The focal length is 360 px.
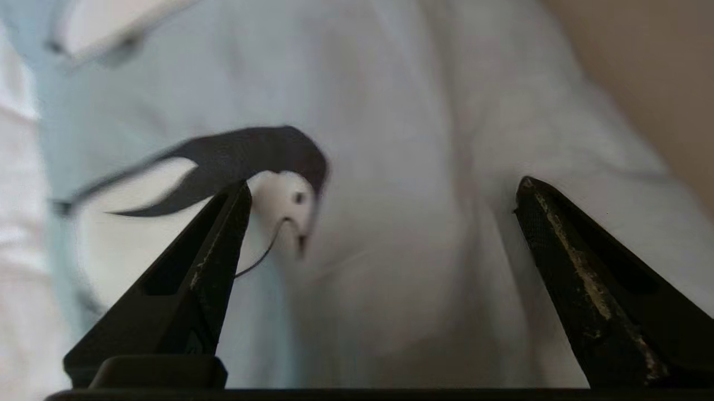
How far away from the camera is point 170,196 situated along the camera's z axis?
0.430 ft

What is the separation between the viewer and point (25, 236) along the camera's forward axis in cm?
27.2

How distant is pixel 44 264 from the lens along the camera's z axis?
0.264 m

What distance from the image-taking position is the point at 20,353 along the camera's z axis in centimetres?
24.1

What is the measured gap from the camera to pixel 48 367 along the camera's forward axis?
9.36 inches

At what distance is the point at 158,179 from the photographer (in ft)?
0.437

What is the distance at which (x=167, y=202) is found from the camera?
0.131m

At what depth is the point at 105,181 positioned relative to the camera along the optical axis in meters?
0.138

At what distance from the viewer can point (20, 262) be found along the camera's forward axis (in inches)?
10.41
